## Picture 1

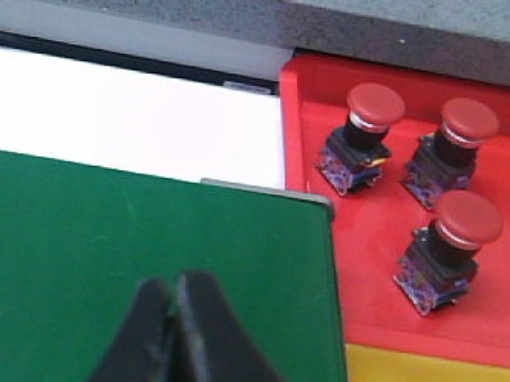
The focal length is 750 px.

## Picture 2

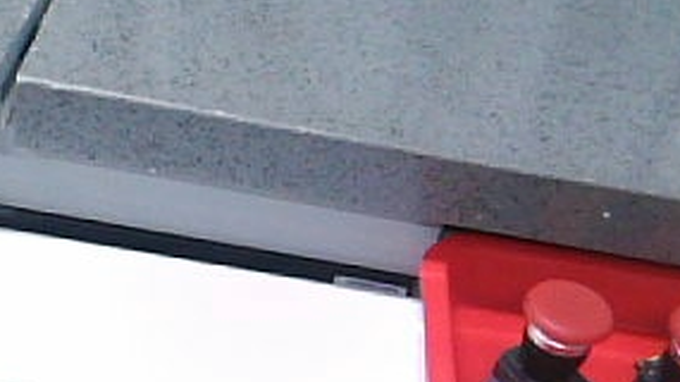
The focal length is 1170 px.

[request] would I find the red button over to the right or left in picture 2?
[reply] right
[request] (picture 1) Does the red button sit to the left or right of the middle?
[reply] right
